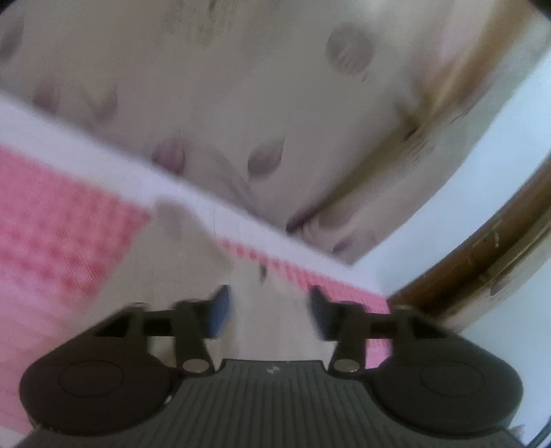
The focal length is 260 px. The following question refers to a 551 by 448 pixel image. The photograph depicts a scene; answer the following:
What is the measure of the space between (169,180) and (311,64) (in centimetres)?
27.6

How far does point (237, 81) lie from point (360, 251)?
0.526m

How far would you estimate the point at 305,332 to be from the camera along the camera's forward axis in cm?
35.7

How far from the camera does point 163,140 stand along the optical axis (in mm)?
355

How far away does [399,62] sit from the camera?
0.316m

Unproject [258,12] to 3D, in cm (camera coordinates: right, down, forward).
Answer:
(-1.8, -27.6, 24.5)

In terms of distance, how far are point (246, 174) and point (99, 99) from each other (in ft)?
0.913

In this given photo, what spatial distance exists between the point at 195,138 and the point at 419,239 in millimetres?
688

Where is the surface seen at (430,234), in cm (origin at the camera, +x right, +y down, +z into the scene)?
(50.0, 2.0, 70.4)

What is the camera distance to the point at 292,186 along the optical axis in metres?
0.476

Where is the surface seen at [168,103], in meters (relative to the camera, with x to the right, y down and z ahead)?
(-0.146, -0.174, 0.312)

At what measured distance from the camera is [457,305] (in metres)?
0.976

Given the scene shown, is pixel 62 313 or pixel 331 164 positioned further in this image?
pixel 331 164

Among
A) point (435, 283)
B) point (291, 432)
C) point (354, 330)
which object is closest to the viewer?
point (291, 432)

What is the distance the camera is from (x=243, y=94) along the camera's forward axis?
0.335m

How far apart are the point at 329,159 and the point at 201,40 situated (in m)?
0.291

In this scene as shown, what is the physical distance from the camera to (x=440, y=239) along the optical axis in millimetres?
748

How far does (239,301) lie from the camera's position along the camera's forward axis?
0.314m

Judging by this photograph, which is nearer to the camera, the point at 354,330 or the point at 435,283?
the point at 354,330

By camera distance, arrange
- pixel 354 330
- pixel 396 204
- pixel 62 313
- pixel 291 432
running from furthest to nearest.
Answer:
pixel 396 204
pixel 62 313
pixel 354 330
pixel 291 432

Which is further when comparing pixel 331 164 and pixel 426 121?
pixel 331 164

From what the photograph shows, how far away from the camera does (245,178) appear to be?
1.461 ft

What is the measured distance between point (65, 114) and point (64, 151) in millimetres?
83
